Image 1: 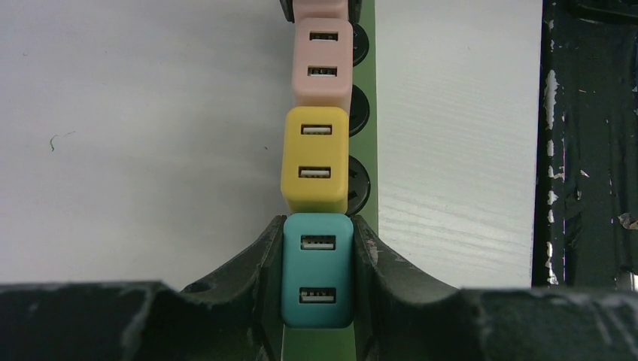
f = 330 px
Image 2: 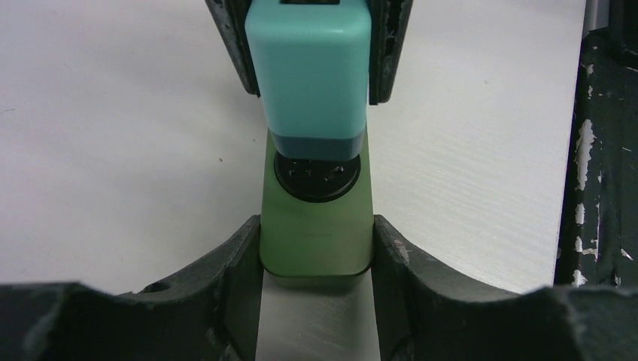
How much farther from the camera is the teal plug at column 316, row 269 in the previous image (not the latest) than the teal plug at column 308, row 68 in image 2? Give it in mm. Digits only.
44
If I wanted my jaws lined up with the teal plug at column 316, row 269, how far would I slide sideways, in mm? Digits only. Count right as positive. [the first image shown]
-1
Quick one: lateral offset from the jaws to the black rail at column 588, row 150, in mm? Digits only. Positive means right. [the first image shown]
175
